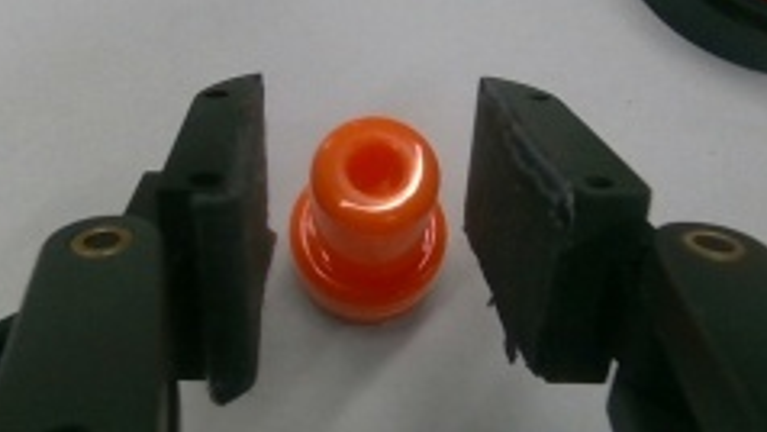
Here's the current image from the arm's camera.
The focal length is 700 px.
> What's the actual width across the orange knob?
roughly 0.024 m
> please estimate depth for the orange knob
roughly 0.093 m
